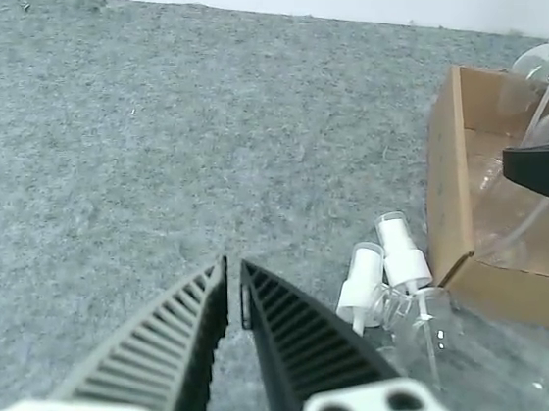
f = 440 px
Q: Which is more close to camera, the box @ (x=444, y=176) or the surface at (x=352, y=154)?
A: The box @ (x=444, y=176).
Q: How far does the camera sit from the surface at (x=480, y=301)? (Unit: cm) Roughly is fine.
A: 24 centimeters.
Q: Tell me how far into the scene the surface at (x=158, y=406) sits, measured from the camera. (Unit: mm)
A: 79 millimeters.
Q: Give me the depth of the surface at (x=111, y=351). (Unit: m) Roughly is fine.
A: 0.09 meters.
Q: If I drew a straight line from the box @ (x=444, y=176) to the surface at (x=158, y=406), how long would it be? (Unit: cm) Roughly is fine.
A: 24 centimeters.
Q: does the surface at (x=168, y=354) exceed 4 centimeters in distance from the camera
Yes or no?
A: Yes.
